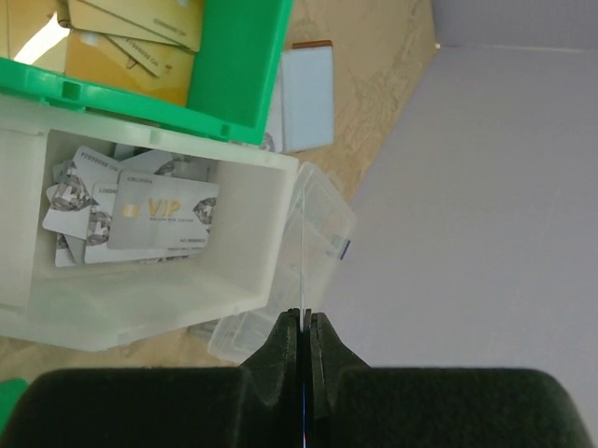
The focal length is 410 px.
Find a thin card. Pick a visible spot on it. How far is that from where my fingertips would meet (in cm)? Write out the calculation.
Where the fingertips would meet: at (304, 301), depth: about 14.8 cm
Thin card: at (163, 209), depth: about 29.4 cm
Ahead = object depth - fingertip depth = 29.4 - 14.8 = 14.6 cm
Right of the fingertips: about -10.4 cm
Down from the fingertips: about -4.1 cm
Straight-line distance = sqrt(ahead^2 + right^2 + down^2) = sqrt(14.6^2 + (-10.4)^2 + (-4.1)^2) = 18.4 cm
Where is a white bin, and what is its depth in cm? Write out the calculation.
Position in the image: (92, 307)
Edges: (98, 349), (142, 125)
Size in pixels = sqrt((142 - 98)^2 + (349 - 125)^2) = 228 px
Actual size: about 12.0 cm
Distance from the camera = focal length * actual size / size in pixels = 410 * 12.0 / 228 = 21.6 cm
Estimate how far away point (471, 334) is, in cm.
42.0
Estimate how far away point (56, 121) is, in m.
0.187
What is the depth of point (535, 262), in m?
0.437
